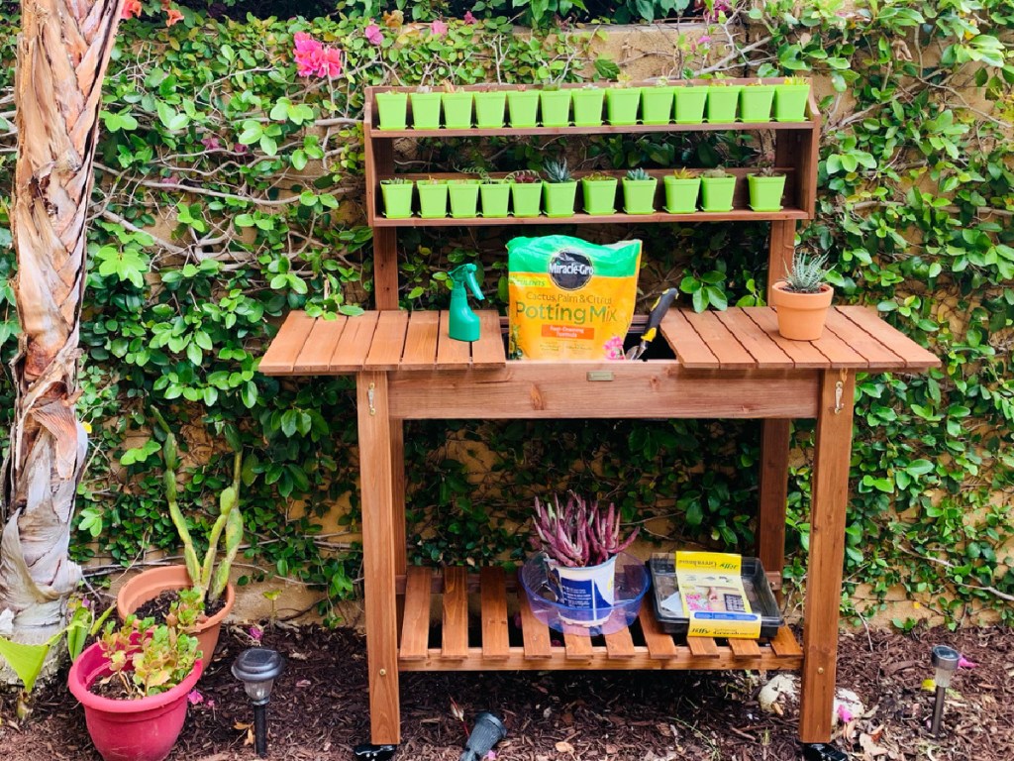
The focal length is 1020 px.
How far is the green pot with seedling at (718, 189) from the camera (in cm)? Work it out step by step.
Edge pixels: (718, 167), (718, 212)
Real span ≈ 12.2 cm
Apparent span = 212 − 167 = 45 px
Distance = focal length × real span ÷ apparent span = 1020 × 12.2 ÷ 45 = 276.5 cm
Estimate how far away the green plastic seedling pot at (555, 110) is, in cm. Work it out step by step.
Edge pixels: (555, 89), (555, 127)
Real span ≈ 10.0 cm
Apparent span = 127 − 89 = 38 px
Distance = focal length × real span ÷ apparent span = 1020 × 10.0 ÷ 38 = 268.4 cm
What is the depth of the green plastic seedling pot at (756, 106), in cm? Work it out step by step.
Edge pixels: (757, 84), (757, 123)
Real span ≈ 10.4 cm
Apparent span = 123 − 84 = 39 px
Distance = focal length × real span ÷ apparent span = 1020 × 10.4 ÷ 39 = 272.0 cm
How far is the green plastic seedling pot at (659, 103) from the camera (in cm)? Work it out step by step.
Edge pixels: (657, 85), (657, 125)
Real span ≈ 10.6 cm
Apparent span = 125 − 85 = 40 px
Distance = focal length × real span ÷ apparent span = 1020 × 10.6 ÷ 40 = 270.3 cm
